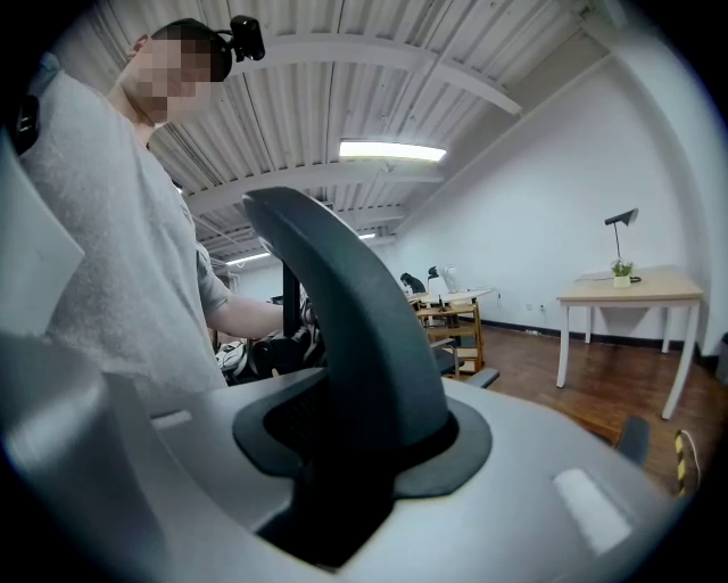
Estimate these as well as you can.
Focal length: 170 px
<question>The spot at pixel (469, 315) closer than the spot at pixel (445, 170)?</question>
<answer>no</answer>
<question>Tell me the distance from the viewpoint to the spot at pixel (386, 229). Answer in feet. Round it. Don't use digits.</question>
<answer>sixteen feet</answer>
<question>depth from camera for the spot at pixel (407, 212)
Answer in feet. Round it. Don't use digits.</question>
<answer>thirteen feet</answer>
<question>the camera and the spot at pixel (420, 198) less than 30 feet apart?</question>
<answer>yes</answer>
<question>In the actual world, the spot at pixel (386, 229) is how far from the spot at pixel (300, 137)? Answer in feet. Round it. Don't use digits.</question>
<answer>twelve feet</answer>
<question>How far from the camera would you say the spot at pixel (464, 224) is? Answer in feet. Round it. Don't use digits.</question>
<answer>nine feet</answer>
